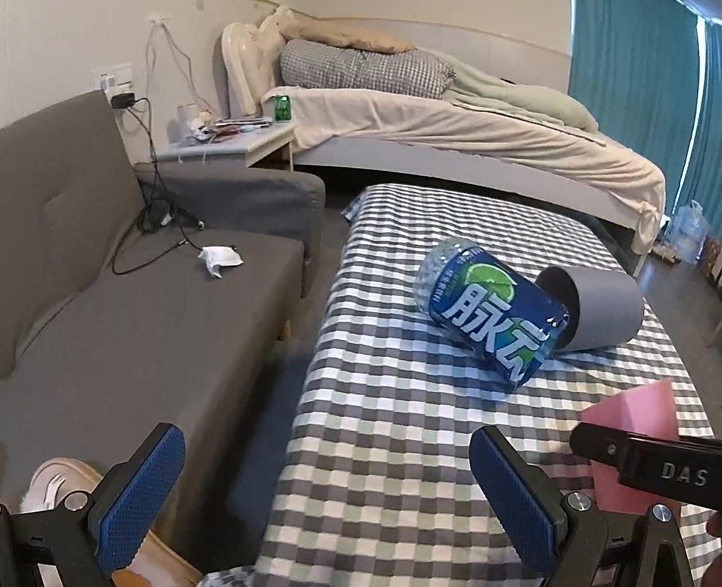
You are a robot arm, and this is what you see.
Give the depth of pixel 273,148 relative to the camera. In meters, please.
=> 1.170
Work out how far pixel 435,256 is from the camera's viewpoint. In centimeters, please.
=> 25.4
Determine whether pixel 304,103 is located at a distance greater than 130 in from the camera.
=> no
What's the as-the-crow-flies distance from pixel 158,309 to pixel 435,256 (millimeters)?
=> 543
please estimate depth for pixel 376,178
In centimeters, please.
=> 174.9
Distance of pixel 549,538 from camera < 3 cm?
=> no
